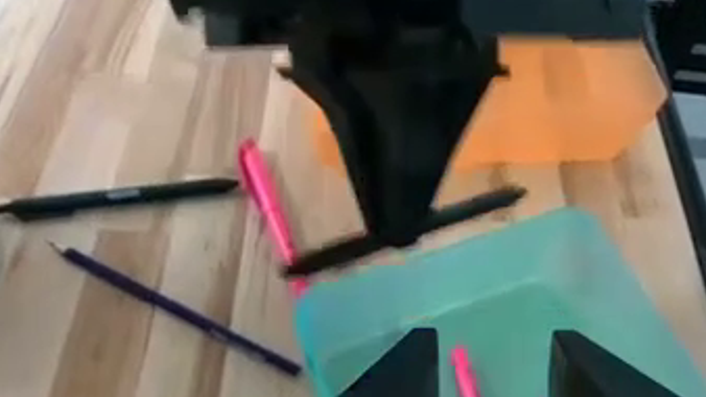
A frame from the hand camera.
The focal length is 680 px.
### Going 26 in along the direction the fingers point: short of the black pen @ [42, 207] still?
no

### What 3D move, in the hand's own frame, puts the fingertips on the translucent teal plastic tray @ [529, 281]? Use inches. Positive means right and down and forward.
(+1.8, +4.8, +12.6)

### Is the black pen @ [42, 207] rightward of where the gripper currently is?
no

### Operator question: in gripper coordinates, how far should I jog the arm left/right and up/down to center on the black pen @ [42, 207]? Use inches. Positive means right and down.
(-10.2, +2.5)

